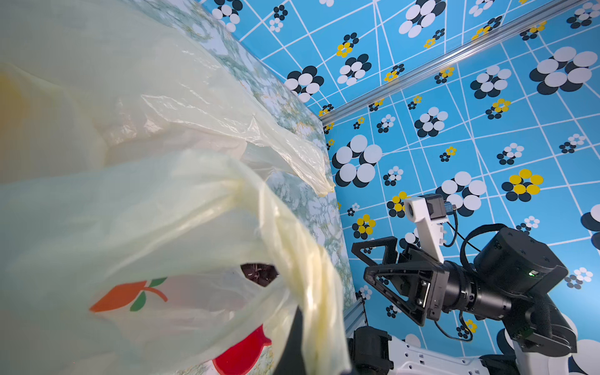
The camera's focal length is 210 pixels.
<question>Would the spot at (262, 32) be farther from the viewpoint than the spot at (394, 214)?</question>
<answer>No</answer>
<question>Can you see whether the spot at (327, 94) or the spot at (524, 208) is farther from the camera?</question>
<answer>The spot at (327, 94)</answer>
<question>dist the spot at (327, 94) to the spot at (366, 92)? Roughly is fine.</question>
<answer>About 17cm</answer>
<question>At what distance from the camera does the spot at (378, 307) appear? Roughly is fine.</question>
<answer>About 76cm</answer>
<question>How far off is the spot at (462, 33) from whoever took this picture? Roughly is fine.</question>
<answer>About 72cm</answer>
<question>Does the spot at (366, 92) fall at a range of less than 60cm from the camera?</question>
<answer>No</answer>
